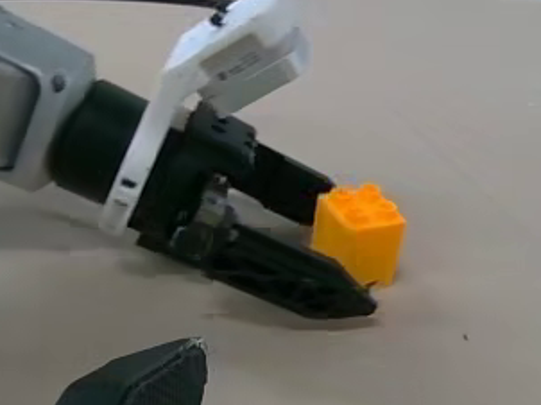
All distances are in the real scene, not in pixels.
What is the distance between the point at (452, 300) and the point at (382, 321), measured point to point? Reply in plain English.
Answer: The real-world distance between the point at (452, 300) and the point at (382, 321) is approximately 4 cm.
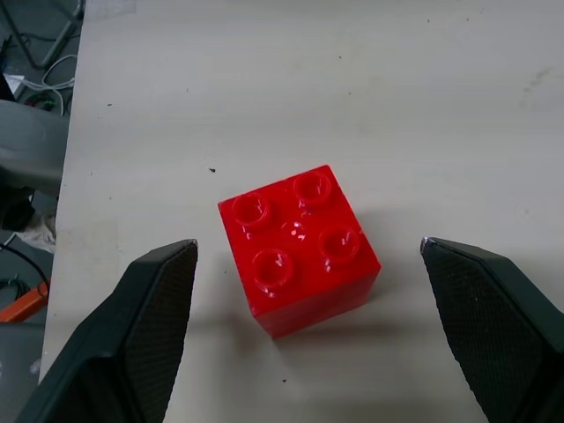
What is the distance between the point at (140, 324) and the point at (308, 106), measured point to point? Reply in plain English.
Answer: The real-world distance between the point at (140, 324) and the point at (308, 106) is approximately 12 cm.
